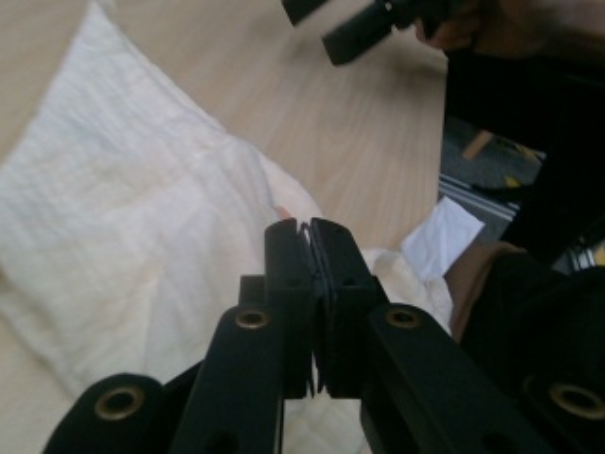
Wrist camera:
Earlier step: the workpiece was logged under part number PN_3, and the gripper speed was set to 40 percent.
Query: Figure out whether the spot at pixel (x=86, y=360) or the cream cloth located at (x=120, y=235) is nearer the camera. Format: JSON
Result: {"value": "spot at pixel (x=86, y=360)"}
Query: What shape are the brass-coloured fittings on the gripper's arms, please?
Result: They are round and ring-like.
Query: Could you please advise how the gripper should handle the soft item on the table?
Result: Please pinch a fold of the fabric gently and lift it slowly so that it doesn't snag or drag.
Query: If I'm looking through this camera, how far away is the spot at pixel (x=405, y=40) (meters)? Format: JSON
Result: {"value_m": 0.390}
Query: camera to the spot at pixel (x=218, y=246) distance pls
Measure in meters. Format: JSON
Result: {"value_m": 0.184}
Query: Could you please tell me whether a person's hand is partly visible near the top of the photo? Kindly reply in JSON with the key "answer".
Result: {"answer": "yes"}
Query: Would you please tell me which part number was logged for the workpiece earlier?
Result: Part number PN_3.
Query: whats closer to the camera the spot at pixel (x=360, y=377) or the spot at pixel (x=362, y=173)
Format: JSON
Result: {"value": "spot at pixel (x=360, y=377)"}
